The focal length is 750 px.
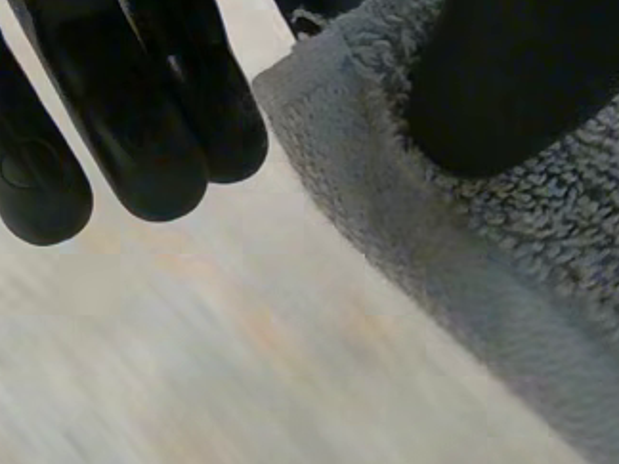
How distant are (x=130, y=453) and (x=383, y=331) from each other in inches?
7.21

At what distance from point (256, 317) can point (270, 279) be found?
0.089 feet

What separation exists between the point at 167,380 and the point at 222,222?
0.373 ft

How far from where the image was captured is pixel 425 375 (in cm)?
48.2

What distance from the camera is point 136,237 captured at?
52.0 centimetres

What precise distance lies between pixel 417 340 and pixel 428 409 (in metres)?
0.043

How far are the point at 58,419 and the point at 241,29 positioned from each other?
1.008 feet

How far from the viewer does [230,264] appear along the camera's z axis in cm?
51.0

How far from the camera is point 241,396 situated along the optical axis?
487 mm

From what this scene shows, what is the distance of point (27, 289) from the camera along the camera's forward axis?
517 millimetres

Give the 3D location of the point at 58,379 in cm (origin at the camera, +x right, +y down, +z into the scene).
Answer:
(-17.2, 10.1, 50.0)

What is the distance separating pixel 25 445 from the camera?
49.0 cm

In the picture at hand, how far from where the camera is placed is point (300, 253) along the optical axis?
50.8 centimetres

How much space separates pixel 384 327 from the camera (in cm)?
49.1

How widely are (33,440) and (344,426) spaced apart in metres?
0.209

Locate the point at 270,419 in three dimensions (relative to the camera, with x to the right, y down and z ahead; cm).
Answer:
(-2.6, 12.0, 48.2)

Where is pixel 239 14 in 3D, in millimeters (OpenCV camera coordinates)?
(-53, -163, 558)

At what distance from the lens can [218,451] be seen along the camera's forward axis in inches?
18.88
